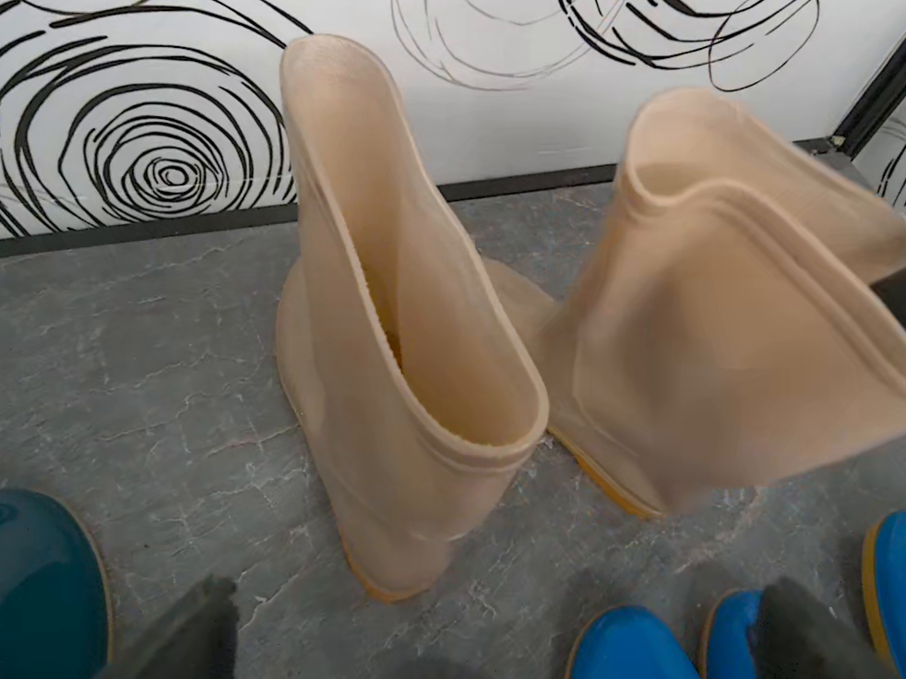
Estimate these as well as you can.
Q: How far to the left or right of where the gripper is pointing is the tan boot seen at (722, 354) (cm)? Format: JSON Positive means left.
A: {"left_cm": -9.3}
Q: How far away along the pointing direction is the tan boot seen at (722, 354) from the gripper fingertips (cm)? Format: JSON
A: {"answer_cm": 14.9}
